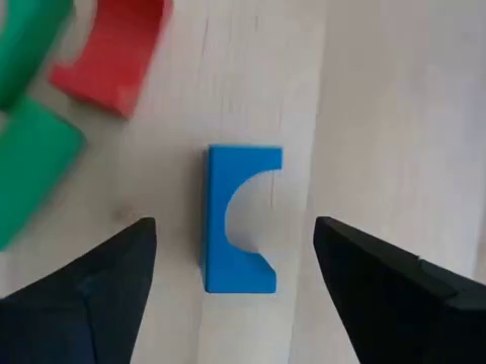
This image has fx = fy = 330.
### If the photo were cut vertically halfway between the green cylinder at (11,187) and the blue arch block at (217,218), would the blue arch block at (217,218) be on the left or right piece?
right

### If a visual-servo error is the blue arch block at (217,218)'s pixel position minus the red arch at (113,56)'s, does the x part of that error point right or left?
right

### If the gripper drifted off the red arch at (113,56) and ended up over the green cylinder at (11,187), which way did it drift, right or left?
left

